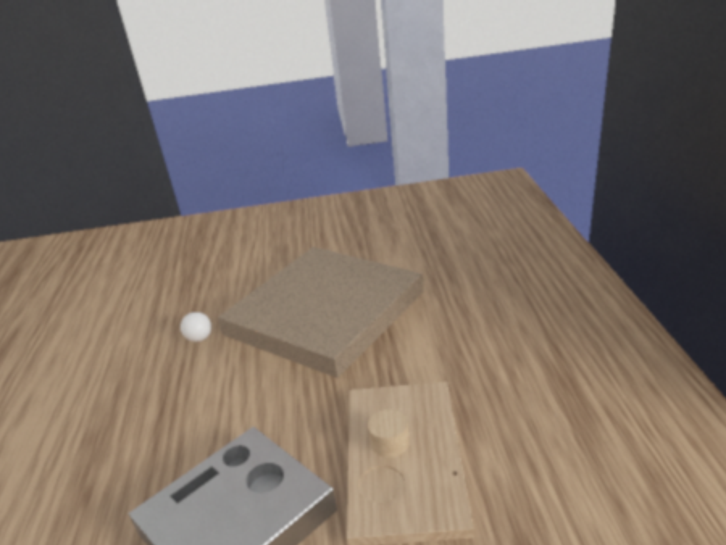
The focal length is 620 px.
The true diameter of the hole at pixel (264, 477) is 0.04 meters.
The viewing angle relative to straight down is 59 deg.
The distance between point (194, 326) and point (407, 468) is 0.37 meters.
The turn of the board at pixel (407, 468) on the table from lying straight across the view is 89 deg.
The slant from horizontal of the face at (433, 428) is 0 deg.
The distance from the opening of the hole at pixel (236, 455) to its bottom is 0.02 meters.
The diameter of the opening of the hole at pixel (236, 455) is 0.03 meters.
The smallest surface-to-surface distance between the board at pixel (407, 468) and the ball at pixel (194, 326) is 0.24 meters.
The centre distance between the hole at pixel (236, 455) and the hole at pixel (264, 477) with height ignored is 0.05 meters.
